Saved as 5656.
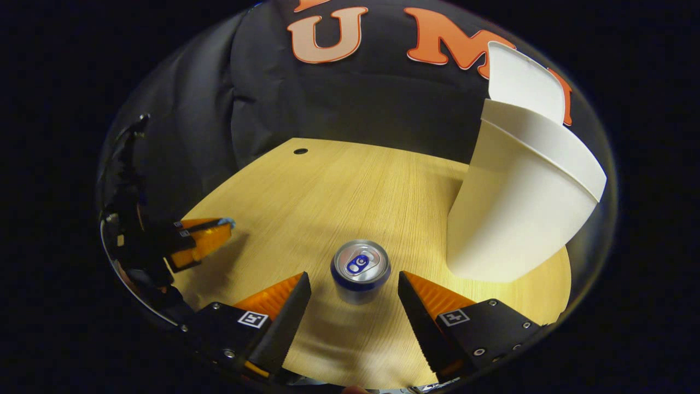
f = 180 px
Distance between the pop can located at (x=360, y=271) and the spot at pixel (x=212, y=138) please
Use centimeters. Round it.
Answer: 82 cm.
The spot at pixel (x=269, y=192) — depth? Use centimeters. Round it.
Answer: 41 cm.
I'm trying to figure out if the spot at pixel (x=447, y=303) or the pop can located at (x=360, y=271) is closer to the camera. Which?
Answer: The spot at pixel (x=447, y=303).
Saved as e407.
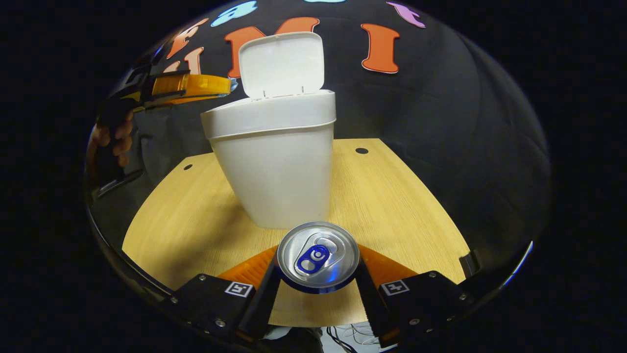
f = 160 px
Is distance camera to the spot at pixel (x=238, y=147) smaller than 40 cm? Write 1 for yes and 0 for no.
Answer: 1
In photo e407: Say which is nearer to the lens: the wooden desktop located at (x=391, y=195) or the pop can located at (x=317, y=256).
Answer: The pop can.
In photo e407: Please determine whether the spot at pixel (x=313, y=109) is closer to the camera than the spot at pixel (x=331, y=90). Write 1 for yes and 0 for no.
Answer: 1
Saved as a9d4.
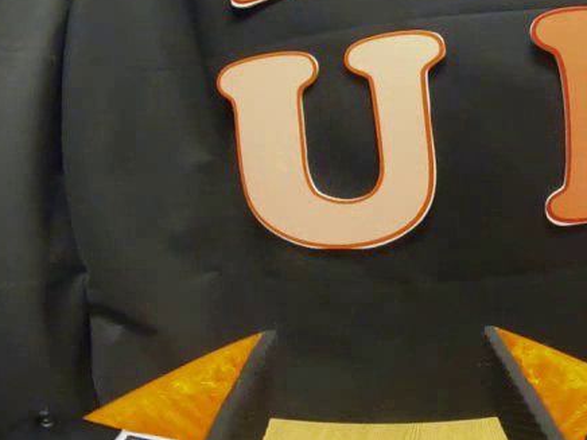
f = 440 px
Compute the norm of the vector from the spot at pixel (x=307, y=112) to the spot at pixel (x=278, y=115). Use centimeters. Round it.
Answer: 4 cm.
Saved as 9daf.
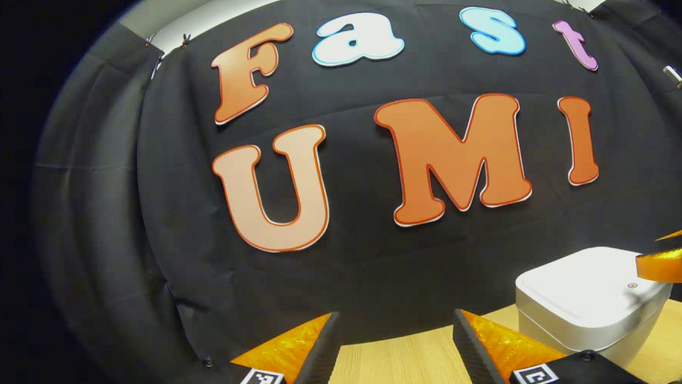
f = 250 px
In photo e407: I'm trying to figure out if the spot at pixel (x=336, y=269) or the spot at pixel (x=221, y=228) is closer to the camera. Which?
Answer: The spot at pixel (x=336, y=269).
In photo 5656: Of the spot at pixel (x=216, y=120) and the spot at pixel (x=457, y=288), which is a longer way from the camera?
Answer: The spot at pixel (x=216, y=120).
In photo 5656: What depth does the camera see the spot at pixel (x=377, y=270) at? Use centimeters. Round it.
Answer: 15 cm.
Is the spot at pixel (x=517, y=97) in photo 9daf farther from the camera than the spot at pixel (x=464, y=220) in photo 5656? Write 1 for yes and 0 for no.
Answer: 1
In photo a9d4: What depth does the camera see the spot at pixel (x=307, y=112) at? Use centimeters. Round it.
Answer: 56 cm.
